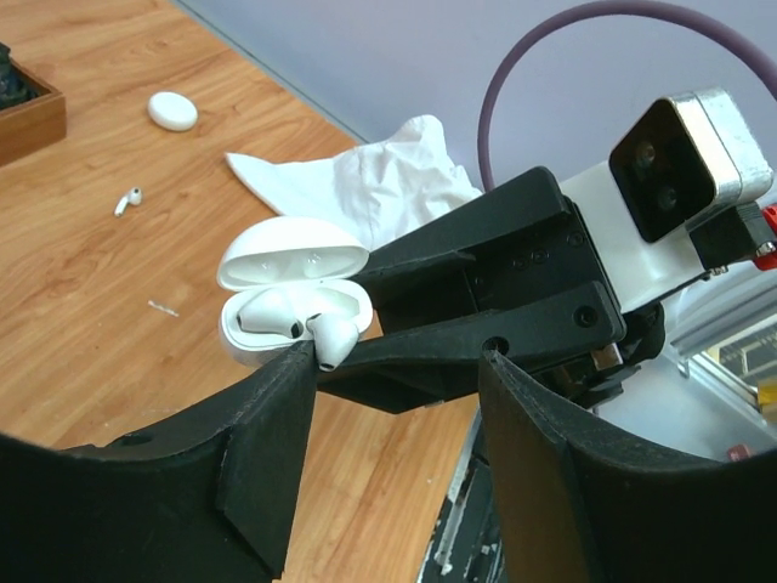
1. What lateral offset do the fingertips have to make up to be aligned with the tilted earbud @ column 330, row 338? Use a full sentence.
Measured sideways from the fingers, the position of the tilted earbud @ column 330, row 338 is 0.7 in to the left.
